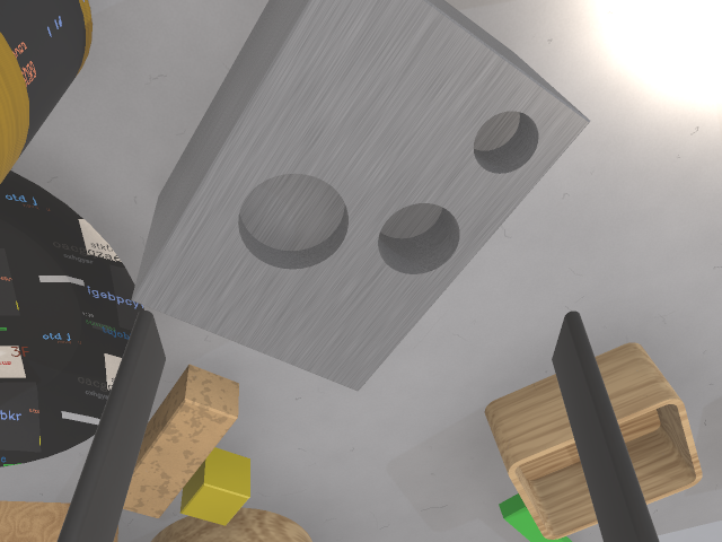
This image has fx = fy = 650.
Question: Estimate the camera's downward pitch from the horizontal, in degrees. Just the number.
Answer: 55

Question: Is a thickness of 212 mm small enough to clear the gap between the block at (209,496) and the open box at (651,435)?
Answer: No.

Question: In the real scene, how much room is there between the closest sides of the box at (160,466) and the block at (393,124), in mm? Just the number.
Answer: 65

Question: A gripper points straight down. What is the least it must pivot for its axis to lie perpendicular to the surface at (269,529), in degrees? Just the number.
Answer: 77

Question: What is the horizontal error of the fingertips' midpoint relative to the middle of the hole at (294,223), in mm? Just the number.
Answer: 13

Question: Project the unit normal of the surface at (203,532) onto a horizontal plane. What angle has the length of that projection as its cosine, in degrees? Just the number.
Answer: 12

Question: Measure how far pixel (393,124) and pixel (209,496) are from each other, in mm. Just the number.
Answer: 200

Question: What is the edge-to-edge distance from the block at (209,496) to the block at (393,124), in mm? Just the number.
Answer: 105

